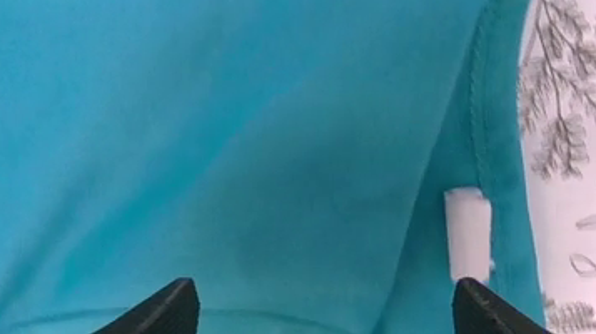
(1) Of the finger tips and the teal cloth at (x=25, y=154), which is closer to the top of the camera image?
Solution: The teal cloth at (x=25, y=154) is closer to the top edge than the finger tips.
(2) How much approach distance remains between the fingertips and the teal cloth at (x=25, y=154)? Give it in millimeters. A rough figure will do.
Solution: Roughly 52 mm.
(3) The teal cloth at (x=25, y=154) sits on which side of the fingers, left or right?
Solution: The answer is left.
